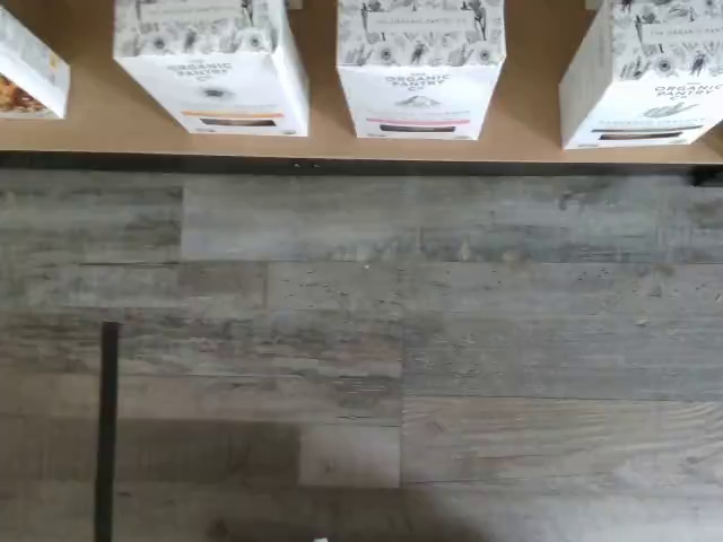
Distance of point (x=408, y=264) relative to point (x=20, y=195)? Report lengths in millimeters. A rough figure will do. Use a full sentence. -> Measured in 3D, the distance from point (x=20, y=195) to point (x=408, y=264) is 439 millimeters.
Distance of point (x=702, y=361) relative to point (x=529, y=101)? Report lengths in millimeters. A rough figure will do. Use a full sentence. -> Measured in 3D, the distance from point (x=529, y=101) to point (x=702, y=361) is 320 millimeters.
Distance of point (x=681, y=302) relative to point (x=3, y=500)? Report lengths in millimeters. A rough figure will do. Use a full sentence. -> Measured in 3D, the distance from point (x=3, y=500) to point (x=681, y=302) is 746 millimeters.
